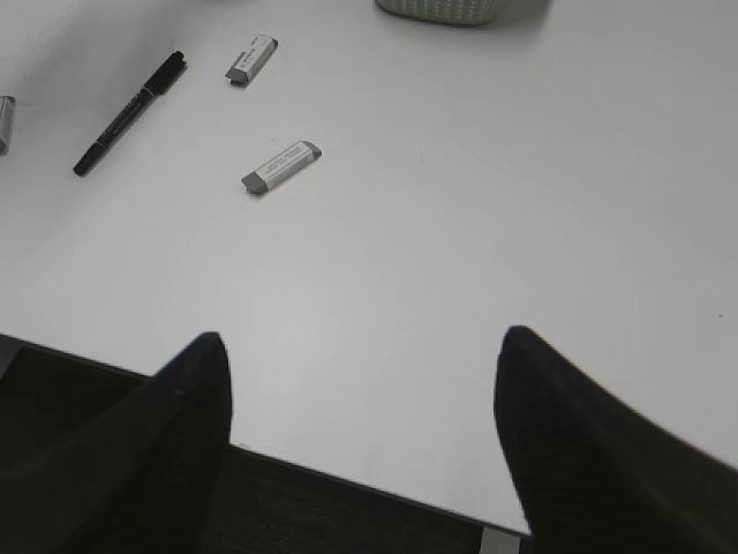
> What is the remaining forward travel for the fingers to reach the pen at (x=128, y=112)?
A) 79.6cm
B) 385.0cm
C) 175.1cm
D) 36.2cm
D) 36.2cm
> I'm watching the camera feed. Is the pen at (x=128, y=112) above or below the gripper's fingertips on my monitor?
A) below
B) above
B) above
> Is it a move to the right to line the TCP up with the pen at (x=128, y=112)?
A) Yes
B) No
B) No
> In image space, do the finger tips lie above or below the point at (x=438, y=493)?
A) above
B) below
A) above
